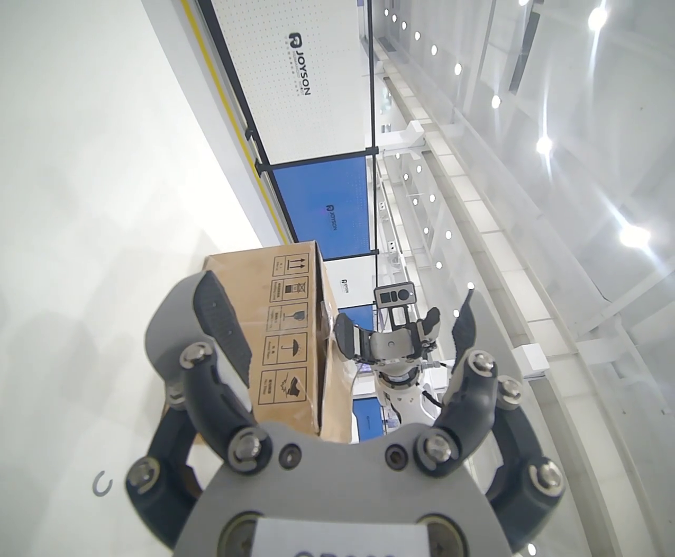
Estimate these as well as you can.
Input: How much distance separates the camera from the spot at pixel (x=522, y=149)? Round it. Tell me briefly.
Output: About 15 ft from the camera.
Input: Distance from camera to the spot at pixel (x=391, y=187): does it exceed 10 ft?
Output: yes
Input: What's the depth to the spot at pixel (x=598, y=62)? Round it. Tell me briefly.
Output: Approximately 9 ft.
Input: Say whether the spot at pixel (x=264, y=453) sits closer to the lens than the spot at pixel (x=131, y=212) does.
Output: yes
